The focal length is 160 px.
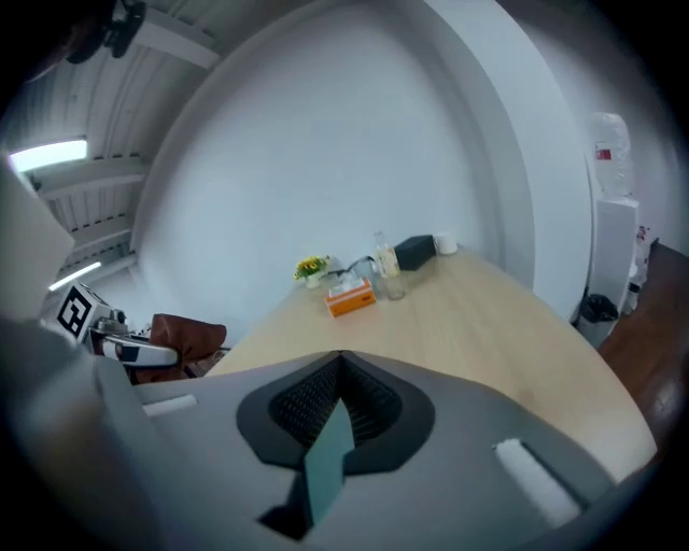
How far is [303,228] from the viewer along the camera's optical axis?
3.113ft

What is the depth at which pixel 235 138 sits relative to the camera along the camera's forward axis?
2.594ft

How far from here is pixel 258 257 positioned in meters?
1.088

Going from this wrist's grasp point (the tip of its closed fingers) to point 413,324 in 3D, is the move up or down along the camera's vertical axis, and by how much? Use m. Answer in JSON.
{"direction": "down", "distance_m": 0.076}

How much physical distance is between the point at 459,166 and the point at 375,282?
2.404ft

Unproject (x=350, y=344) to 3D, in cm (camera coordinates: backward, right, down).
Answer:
(-38.9, 1.4, 18.4)

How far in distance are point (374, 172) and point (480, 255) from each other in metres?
0.741

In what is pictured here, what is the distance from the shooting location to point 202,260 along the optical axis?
1238 mm

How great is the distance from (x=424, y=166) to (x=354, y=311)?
772mm

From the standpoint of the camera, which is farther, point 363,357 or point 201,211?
point 201,211

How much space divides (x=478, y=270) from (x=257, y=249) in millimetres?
1239

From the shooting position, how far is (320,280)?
35.92 inches

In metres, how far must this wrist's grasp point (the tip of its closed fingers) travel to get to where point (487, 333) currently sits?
0.336

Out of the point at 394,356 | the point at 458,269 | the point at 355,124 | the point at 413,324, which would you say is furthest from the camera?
the point at 355,124

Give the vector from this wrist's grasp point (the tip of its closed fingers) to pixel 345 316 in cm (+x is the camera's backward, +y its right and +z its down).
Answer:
(-41.4, 0.8, 9.4)

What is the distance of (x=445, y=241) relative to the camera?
65.1cm

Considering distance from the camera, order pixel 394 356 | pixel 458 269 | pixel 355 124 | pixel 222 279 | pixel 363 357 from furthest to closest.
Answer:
pixel 222 279, pixel 355 124, pixel 458 269, pixel 394 356, pixel 363 357

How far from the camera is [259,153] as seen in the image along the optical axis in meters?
0.815

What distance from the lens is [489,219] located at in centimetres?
67.5

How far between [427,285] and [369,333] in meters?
0.263

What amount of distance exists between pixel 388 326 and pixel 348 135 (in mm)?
914

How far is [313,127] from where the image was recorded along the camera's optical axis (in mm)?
710

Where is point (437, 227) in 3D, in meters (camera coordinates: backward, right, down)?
(-0.772, 0.490, -0.236)

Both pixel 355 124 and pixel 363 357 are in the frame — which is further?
pixel 355 124

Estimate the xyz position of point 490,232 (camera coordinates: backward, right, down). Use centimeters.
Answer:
(-69.7, 79.5, -21.5)

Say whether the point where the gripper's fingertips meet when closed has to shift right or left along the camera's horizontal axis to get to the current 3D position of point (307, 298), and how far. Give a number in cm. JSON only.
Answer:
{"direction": "left", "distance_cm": 18.0}

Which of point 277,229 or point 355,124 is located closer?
point 355,124
